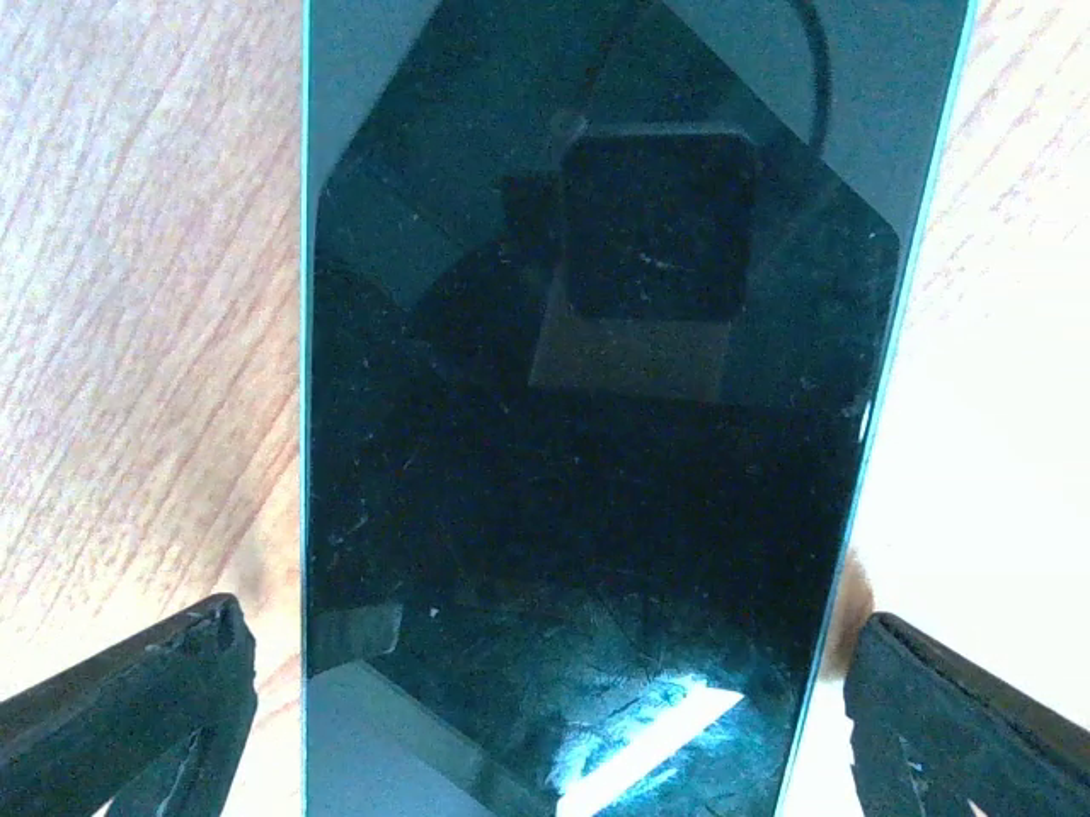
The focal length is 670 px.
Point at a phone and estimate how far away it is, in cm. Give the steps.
Position in the image: (610, 239)
Edge pixels: (305, 408), (876, 408)
Size in the image = 876 − 305 = 571 px
Real size ≈ 7.2 cm
Distance from the camera = focal length × real size / size in the image = 670 × 7.2 / 571 = 8.4 cm
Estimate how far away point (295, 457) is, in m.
0.097
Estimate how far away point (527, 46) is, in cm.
7.4
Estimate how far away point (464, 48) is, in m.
0.074
